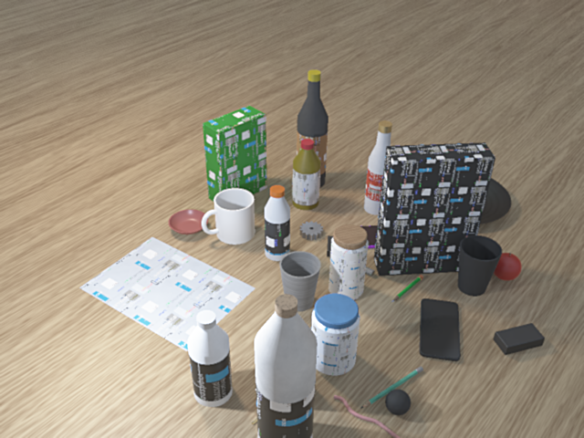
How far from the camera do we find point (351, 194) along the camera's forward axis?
159.9 cm

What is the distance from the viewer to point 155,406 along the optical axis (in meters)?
1.076

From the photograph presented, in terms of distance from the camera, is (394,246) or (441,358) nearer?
(441,358)

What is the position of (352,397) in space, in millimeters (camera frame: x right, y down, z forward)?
(105, 309, 1096)

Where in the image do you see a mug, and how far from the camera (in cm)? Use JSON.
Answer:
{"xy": [233, 221], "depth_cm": 139.4}

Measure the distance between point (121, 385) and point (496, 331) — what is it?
69.4 cm

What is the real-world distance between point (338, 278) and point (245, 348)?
0.229 metres

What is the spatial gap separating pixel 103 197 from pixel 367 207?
0.653m

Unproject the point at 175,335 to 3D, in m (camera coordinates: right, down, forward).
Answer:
(-0.222, 0.222, 1.208)

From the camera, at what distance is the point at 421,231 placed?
1288mm

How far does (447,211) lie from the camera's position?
4.143 ft

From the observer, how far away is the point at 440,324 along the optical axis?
122.8 cm

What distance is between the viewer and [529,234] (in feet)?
4.835

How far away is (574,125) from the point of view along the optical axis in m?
1.913

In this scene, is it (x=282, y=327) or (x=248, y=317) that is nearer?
(x=282, y=327)

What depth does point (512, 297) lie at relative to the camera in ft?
4.278

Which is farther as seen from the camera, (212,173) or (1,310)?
(212,173)

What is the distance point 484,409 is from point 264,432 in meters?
0.390
